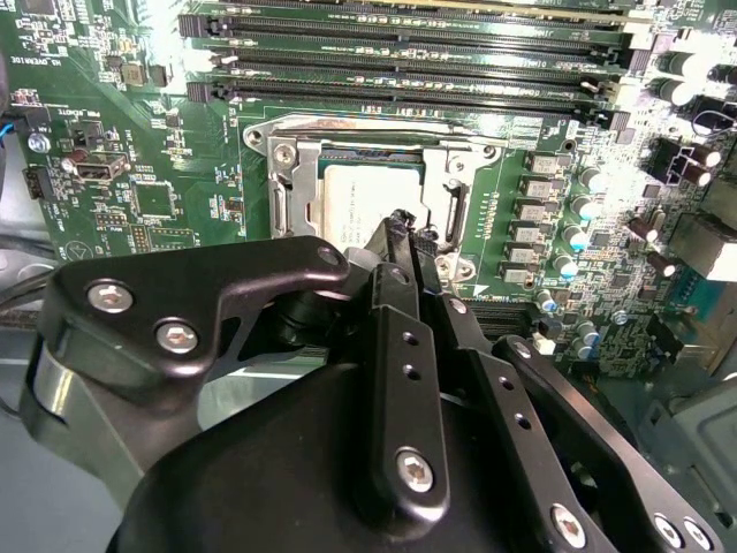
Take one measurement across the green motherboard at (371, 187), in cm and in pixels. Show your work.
True size ≈ 28.3 cm
Opposite edges: (29, 187), (707, 187)
Size in the image = 707 - 29 = 678 px
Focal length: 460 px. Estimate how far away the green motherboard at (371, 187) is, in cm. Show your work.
Depth = focal length · true size / size in the image = 460 · 28.3 / 678 = 19.2 cm
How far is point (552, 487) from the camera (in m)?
0.07
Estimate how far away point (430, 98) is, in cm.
17.2
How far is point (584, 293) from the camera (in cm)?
21.9
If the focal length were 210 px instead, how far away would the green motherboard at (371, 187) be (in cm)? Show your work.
Depth = focal length · true size / size in the image = 210 · 28.3 / 678 = 8.8 cm
